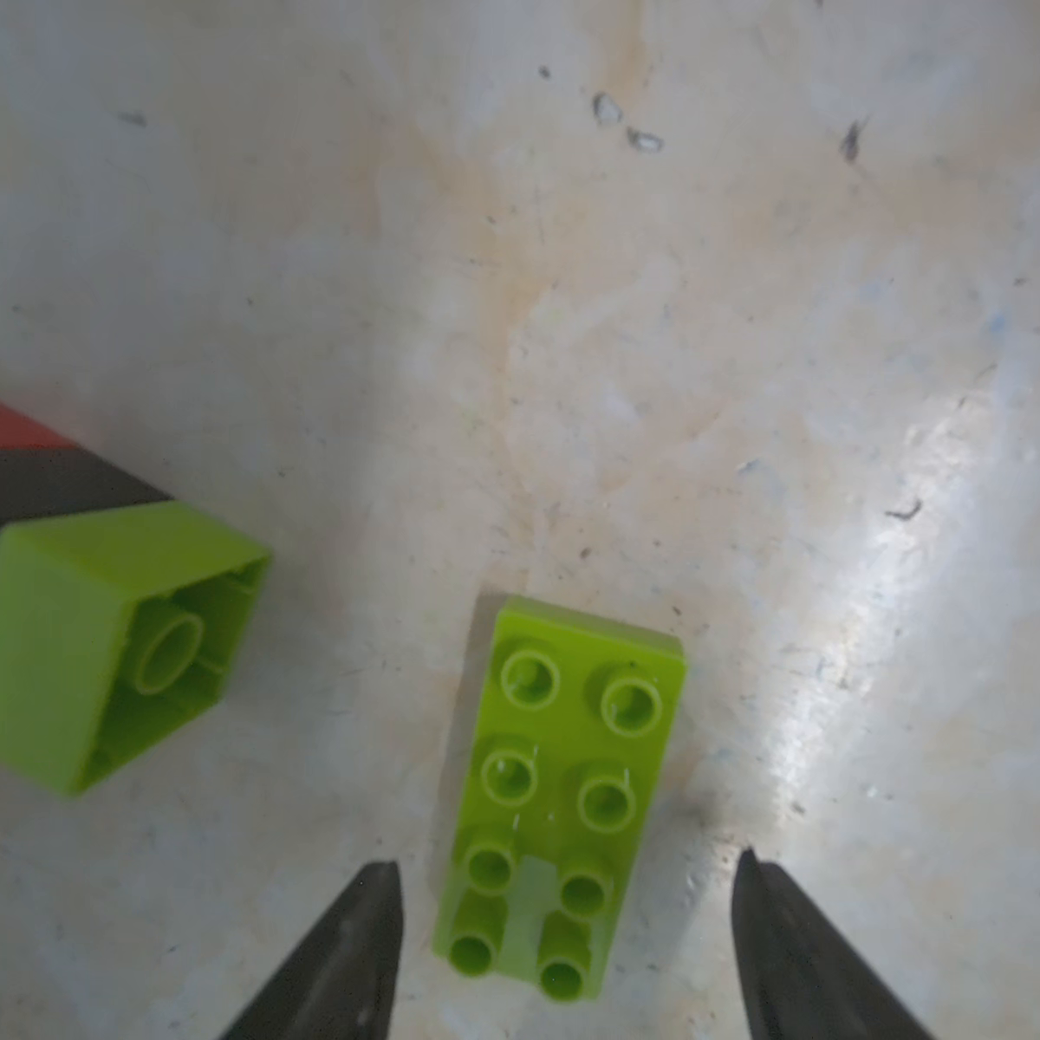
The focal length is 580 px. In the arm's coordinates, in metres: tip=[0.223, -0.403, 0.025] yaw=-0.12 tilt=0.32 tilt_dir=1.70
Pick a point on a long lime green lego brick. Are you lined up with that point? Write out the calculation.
Long lime green lego brick: pixel (582, 684)
Going straight down, the gripper lands at: (555, 880)
Offset right in the picture ≈ 0.004 m
Offset up in the picture ≈ 0.031 m
Picture right, in the arm's axes = (cos(yaw), sin(yaw)) = (cos(-0.12), sin(-0.12)) = (0.993, -0.120)
Picture up, in the arm's axes = (-sin(yaw), cos(yaw)) = (0.120, 0.993)
Move = offset right × picture right + offset up × picture up = 0.004 × (0.993, -0.120) + 0.031 × (0.120, 0.993) = (0.008, 0.030) m
New position = tip + move = (0.223, -0.403) + (0.008, 0.030) = (0.231, -0.373) m
Distance to move = √(0.008² + 0.030²) = 0.031 m
Lined up (within 0.02 m)? 0.031 ≥ 0.02, so no
